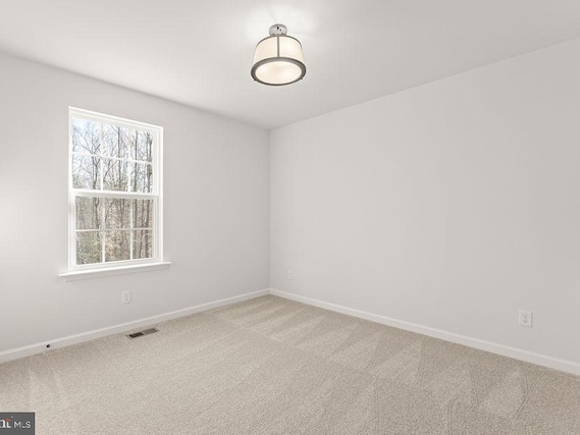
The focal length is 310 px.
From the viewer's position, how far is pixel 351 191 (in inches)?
149

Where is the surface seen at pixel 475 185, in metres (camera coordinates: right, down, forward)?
(1.72, -0.29, 2.85)

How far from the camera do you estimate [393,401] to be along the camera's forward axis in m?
2.01

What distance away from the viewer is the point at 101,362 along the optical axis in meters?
2.54

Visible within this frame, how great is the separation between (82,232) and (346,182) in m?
2.91

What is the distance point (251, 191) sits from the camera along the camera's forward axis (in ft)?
14.8

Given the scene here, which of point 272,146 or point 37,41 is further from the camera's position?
point 272,146

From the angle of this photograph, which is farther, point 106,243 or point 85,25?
point 106,243

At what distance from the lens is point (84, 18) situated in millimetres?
2143

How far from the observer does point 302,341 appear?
2975 mm

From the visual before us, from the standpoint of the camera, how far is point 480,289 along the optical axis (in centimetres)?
283

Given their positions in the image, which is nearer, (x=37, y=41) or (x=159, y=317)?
(x=37, y=41)

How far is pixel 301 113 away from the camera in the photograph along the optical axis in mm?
4022

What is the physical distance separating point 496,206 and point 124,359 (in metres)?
3.47

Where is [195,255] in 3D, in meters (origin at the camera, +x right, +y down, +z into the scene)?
(-1.18, 0.47, 3.86)

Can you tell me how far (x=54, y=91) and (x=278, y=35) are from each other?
6.97 feet

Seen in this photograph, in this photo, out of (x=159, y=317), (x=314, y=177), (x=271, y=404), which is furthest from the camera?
(x=314, y=177)

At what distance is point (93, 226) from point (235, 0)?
2466 millimetres

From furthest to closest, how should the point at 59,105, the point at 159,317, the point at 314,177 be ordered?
the point at 314,177 → the point at 159,317 → the point at 59,105

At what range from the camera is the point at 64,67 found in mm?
2792

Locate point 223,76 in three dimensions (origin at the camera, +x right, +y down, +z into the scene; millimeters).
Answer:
(-642, -1367, 3001)

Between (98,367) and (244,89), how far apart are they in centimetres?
287

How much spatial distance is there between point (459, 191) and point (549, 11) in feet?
4.71
